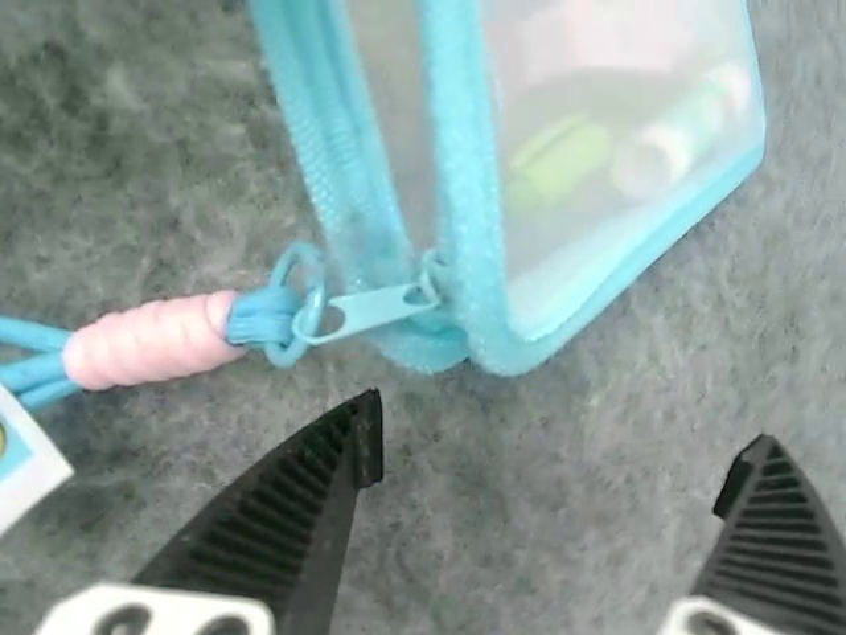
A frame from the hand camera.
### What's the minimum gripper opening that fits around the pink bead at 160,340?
It measures about 0.6 inches.

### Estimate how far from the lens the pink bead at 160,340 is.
Its depth is about 4.4 inches.

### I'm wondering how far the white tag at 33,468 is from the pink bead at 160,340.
About 1.2 inches, straight-line.

